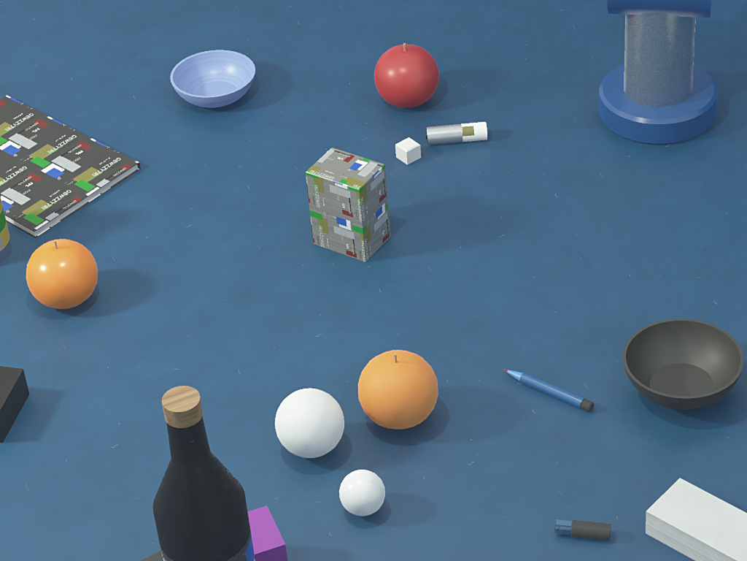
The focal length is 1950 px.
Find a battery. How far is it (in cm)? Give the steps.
Pixel: (457, 133)
Edge pixels: (426, 136), (486, 130)
Apparent size = √((486 − 426)² + (136 − 130)²) = 60 px
Physical size ≈ 7.0 cm
Depth = focal length × physical size ÷ apparent size = 1950 × 7.0 ÷ 60 = 227.5 cm
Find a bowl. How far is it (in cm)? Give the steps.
Pixel: (213, 77)
Edge pixels: (171, 83), (254, 74)
Apparent size = √((254 − 171)² + (83 − 74)²) = 83 px
Physical size ≈ 10.1 cm
Depth = focal length × physical size ÷ apparent size = 1950 × 10.1 ÷ 83 = 237.3 cm
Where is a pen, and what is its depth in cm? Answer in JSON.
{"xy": [552, 390], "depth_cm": 192.2}
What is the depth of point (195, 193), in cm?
223.1
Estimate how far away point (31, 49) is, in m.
2.496
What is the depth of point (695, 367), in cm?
194.2
